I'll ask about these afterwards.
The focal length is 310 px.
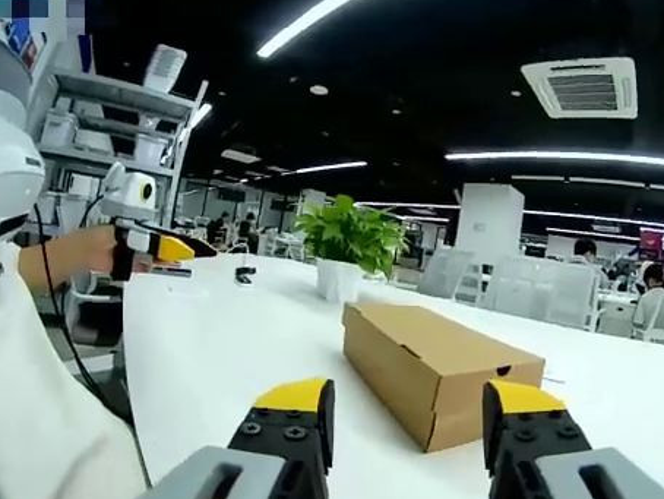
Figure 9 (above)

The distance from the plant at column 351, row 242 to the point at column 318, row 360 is 48.8 cm.
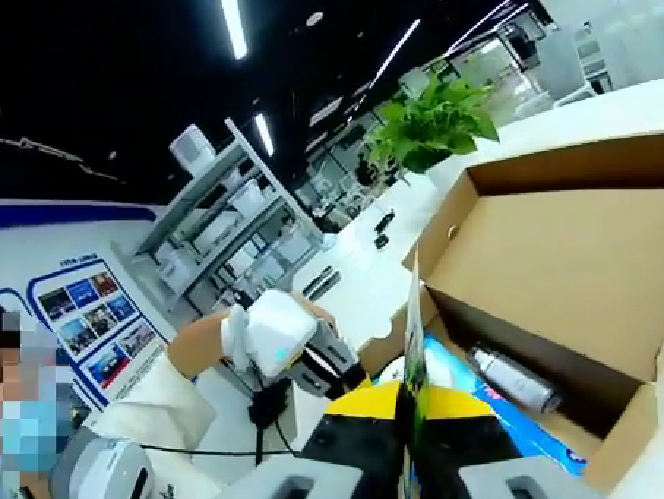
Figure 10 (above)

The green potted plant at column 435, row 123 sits 66.7 cm from the camera.
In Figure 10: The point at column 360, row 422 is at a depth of 8.3 cm.
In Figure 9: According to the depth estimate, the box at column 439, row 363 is 26.7 cm from the camera.
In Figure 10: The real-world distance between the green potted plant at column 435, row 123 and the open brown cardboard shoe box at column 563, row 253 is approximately 57.1 cm.
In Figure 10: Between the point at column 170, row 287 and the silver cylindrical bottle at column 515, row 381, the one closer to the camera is the silver cylindrical bottle at column 515, row 381.
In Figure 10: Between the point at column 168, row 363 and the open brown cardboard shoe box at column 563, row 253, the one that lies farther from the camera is the point at column 168, row 363.
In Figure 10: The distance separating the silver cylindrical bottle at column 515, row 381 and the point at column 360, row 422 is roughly 21.2 cm.
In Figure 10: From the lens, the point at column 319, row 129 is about 519.1 cm away.
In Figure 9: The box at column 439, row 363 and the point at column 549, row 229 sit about 582.6 cm from each other.
